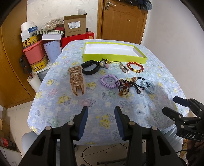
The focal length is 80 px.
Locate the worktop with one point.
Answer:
(66, 102)

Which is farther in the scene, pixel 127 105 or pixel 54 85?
pixel 54 85

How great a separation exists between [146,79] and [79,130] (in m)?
0.254

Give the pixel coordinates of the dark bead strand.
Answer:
[122, 86]

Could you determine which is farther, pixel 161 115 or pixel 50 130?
pixel 161 115

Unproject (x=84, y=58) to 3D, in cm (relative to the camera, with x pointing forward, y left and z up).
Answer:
(27.8, 6.4, 11.1)

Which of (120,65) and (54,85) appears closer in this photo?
(54,85)

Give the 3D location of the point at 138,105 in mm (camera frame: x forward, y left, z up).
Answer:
(176, -94, -45)

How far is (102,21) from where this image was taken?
77.3 cm

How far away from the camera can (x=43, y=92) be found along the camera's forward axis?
18.4 centimetres

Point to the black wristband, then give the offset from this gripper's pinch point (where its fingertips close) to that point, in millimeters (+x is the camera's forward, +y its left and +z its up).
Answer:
[90,68], offset (130, 36, 102)

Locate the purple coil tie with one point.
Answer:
(109,81)

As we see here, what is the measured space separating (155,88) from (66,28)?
92.7cm

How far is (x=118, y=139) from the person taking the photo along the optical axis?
12.4cm

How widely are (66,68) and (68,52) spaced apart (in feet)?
0.476

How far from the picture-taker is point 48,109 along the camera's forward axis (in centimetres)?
15.3

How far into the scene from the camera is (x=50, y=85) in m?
0.201

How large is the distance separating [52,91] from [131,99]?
0.707 ft

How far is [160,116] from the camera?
6.00 inches

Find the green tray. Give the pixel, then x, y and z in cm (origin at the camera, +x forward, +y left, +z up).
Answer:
[113, 56], at (28.3, -4.9, 11.8)

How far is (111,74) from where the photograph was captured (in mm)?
233

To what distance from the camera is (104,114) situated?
15.9 centimetres
